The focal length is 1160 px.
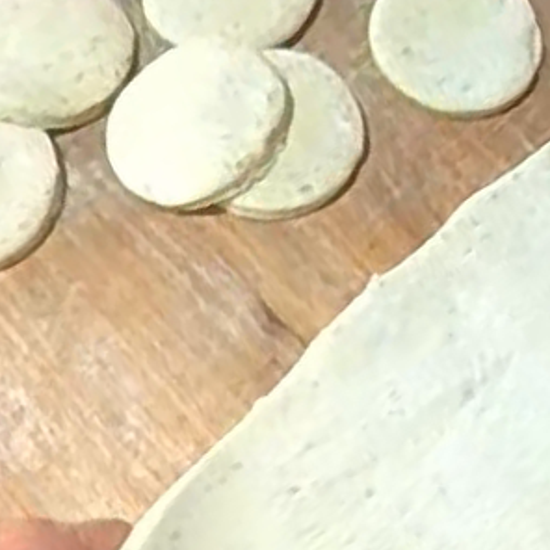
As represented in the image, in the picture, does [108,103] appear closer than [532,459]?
No

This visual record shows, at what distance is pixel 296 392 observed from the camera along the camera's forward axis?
45.3 centimetres

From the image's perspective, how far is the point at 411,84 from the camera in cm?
51.5

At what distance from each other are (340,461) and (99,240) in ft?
0.463

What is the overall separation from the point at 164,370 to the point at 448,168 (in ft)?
0.498

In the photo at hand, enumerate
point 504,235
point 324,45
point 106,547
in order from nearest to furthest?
point 106,547
point 504,235
point 324,45

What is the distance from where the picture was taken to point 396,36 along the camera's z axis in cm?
52.2

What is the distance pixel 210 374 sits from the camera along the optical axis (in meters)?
0.471

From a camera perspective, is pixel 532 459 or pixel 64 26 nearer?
pixel 532 459

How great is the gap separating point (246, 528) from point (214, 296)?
0.105 meters

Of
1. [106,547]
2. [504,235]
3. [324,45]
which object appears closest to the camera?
[106,547]

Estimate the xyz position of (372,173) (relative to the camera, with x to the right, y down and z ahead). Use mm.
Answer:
(42, -44, 507)

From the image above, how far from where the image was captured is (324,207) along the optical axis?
499mm

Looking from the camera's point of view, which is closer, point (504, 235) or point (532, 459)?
point (532, 459)

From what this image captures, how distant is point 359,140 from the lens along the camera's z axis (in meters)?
0.509

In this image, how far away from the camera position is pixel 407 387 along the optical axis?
1.486 feet

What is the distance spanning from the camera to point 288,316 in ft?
1.581

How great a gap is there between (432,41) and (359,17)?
1.60 inches

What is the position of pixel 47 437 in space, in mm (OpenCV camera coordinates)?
(-91, 65, 458)

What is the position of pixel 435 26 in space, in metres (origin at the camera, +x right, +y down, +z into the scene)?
(0.072, -0.110, 0.525)

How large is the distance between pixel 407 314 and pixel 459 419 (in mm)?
48

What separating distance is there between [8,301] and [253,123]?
0.413 ft

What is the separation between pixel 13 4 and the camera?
0.536 metres
